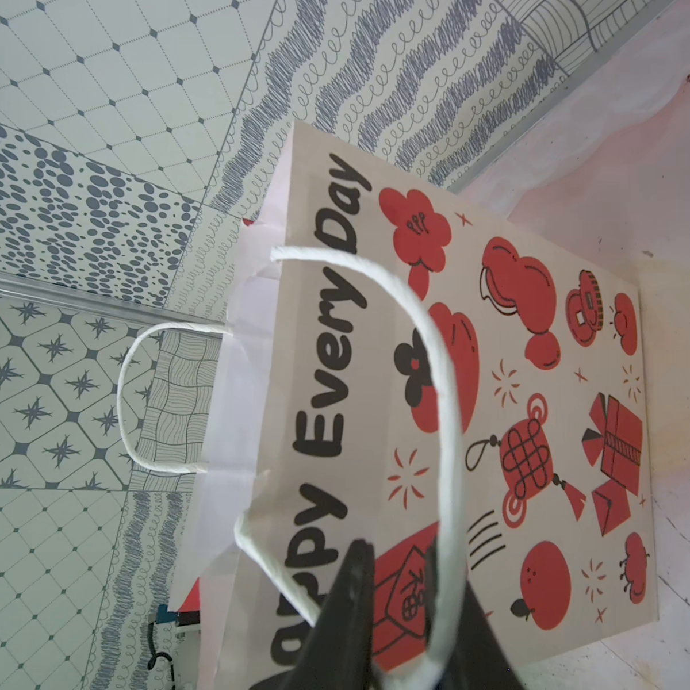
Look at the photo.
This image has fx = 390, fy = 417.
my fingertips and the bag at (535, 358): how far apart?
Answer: 0.141 meters.
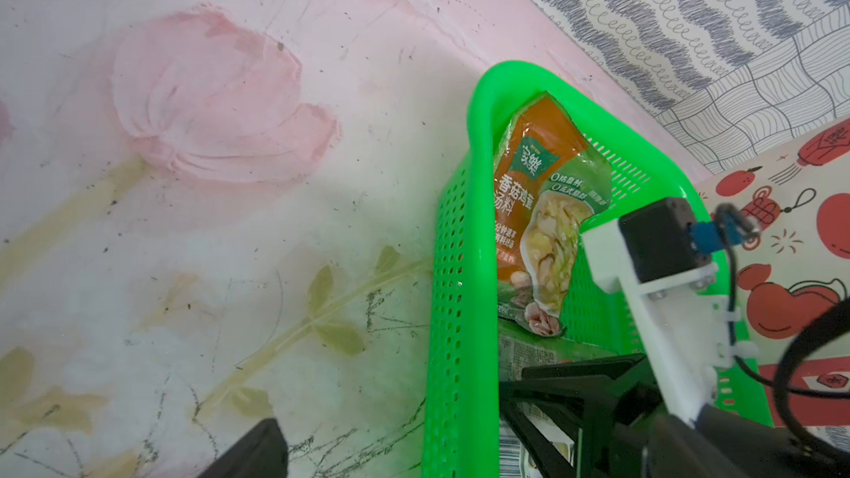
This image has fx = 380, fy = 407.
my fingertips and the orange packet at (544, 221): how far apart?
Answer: 0.212 meters.
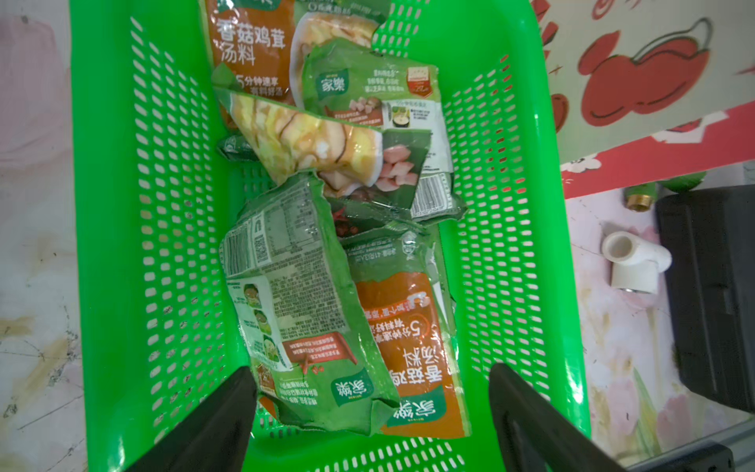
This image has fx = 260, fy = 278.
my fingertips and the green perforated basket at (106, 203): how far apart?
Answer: 0.135 meters.
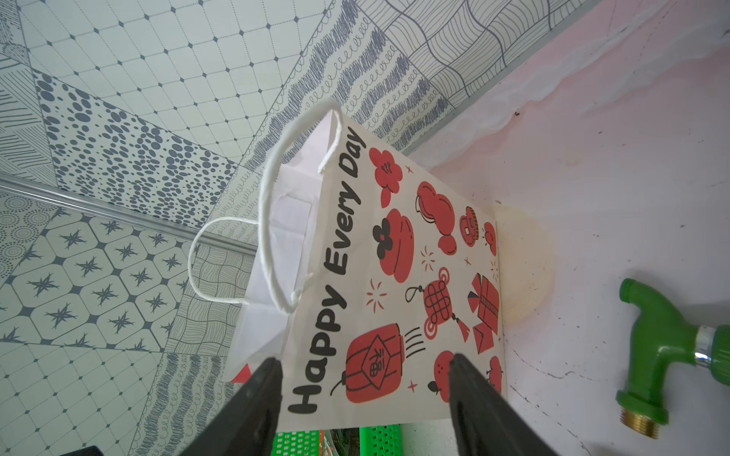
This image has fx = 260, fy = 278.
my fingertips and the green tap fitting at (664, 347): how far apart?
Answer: 0.250 meters.
